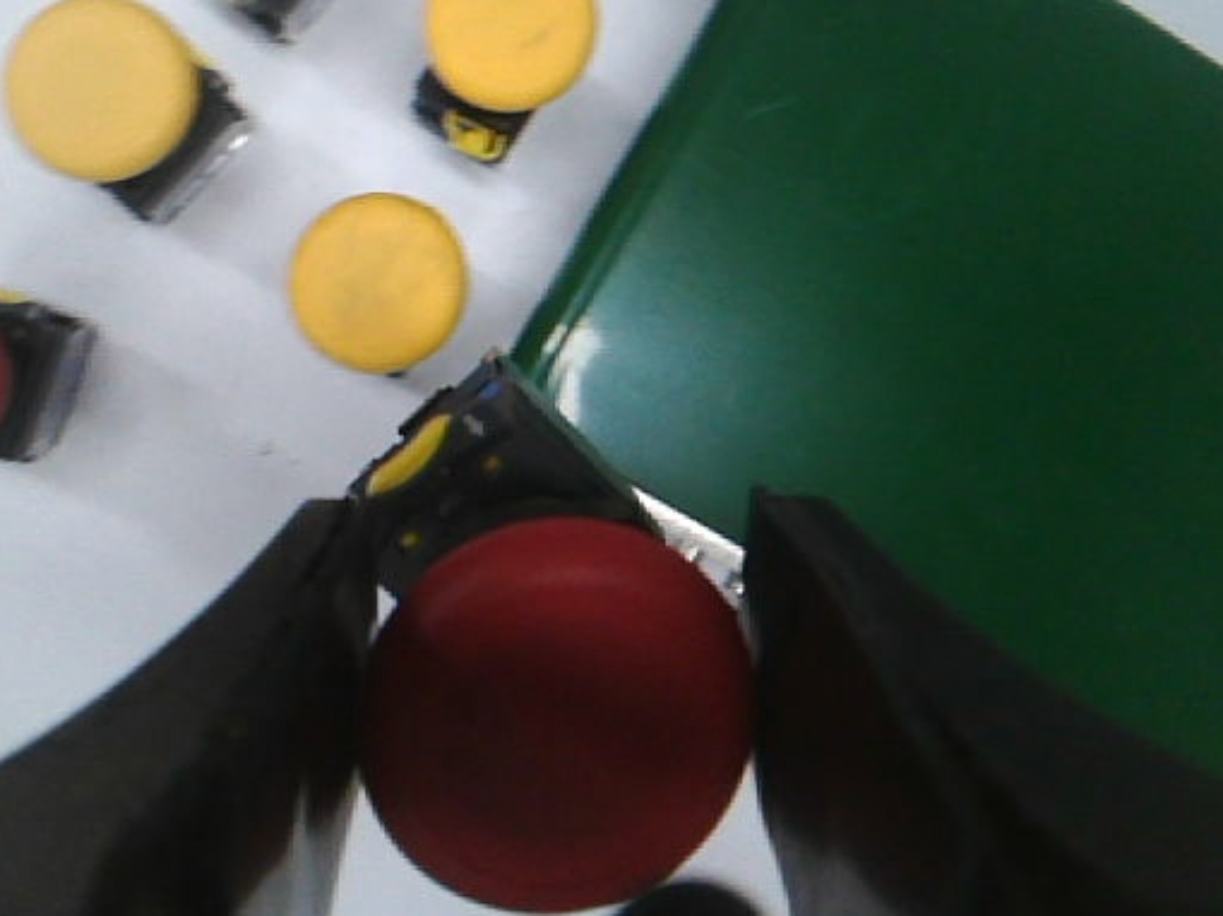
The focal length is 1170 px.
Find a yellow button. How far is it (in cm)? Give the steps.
Location: (510, 6)
Opposite edges: (426, 22), (594, 22)
Apparent span = 594 - 426 = 168 px
Real span ~ 3.6 cm
Distance = focal length * real span / apparent span = 1170 * 3.6 / 168 = 25.1 cm
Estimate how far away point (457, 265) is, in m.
0.251
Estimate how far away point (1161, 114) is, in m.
0.275
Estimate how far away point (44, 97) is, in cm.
24.0
